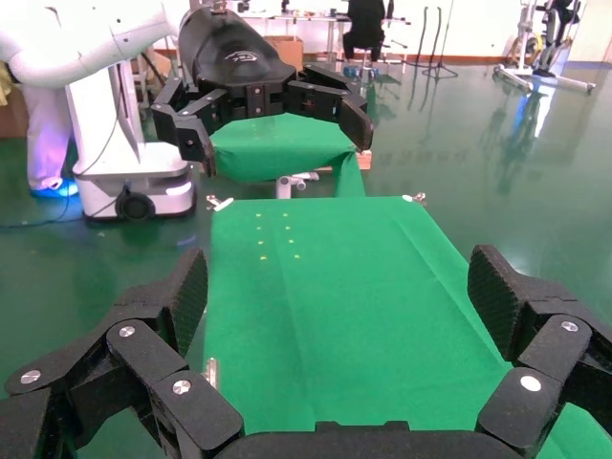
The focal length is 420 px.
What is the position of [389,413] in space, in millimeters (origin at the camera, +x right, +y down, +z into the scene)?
(120, 264, 591)

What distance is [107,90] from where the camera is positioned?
70.09 inches

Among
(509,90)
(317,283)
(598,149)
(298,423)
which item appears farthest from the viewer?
(509,90)

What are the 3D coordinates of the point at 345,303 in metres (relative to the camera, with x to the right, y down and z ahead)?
(0.075, 0.141, 0.789)

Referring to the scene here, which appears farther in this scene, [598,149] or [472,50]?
[472,50]

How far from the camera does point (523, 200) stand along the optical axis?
7.829 feet

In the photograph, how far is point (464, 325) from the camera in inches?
28.85

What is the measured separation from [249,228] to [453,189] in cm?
182.4

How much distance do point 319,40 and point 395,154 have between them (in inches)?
97.61

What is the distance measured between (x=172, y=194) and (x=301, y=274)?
4.313 ft

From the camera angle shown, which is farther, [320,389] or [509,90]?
[509,90]

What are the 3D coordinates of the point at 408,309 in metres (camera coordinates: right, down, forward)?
(0.191, 0.149, 0.772)

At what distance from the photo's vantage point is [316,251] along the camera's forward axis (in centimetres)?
93.6

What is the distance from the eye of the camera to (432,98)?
4.03 m

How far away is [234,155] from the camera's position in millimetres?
1434

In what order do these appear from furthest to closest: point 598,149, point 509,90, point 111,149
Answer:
1. point 509,90
2. point 598,149
3. point 111,149

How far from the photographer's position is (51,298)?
157.2 cm

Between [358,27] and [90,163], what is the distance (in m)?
3.39

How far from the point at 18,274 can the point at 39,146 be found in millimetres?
754

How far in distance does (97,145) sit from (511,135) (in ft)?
9.45

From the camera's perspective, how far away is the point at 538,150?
2971 millimetres

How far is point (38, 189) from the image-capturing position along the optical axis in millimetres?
2220

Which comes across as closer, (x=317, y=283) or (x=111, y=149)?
(x=317, y=283)
